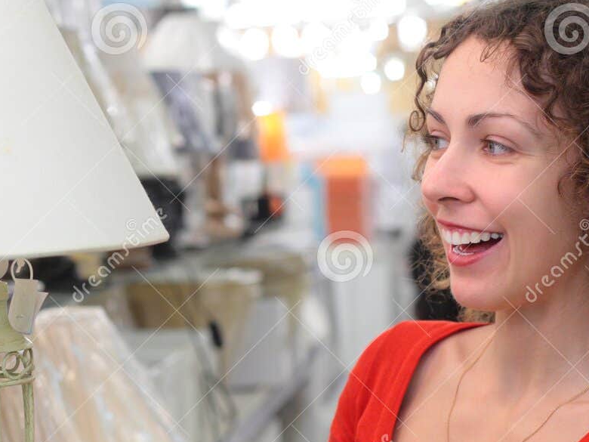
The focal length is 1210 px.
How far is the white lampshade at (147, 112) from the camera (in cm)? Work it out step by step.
Opposite edges: (124, 52), (164, 175)
Real size ~ 31.7 cm
Apparent size = sqrt((164 - 124)**2 + (175 - 52)**2) = 129 px
Depth = focal length * real size / apparent size = 1210 * 31.7 / 129 = 297.3 cm
